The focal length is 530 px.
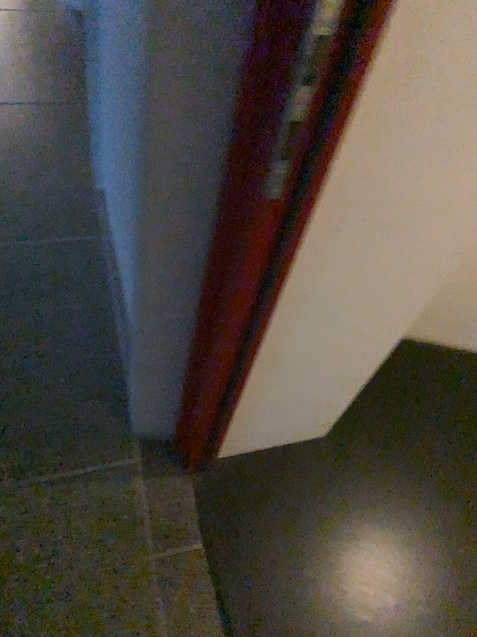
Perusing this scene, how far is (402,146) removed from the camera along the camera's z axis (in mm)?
584

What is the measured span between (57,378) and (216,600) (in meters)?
0.65

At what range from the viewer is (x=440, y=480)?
4.46ft

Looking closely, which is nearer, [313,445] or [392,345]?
[392,345]

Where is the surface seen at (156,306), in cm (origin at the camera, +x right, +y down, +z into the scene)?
(-14, -1, 88)

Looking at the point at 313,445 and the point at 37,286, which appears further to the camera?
the point at 37,286

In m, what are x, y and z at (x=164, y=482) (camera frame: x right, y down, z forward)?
(-0.17, 0.40, 1.23)

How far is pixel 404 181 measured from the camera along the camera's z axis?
627 millimetres

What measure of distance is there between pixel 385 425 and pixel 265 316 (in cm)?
82

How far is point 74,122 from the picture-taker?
1945mm

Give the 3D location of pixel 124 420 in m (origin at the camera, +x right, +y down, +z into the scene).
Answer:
(-0.28, 0.26, 1.28)

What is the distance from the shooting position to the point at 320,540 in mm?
1219

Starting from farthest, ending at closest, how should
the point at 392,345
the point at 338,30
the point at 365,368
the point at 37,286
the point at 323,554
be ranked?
the point at 37,286 → the point at 323,554 → the point at 365,368 → the point at 392,345 → the point at 338,30

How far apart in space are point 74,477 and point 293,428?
0.52 meters

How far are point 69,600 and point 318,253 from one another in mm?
876

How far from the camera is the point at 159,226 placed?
0.73m

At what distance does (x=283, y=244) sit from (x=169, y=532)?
800 millimetres

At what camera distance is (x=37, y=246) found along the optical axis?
1578 millimetres

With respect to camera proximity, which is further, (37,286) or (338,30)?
(37,286)

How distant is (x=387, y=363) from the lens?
59.6 inches

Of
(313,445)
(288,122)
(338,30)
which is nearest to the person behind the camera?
(338,30)

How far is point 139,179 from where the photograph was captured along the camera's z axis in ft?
3.12

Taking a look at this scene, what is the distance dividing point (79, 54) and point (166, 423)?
5.64 ft
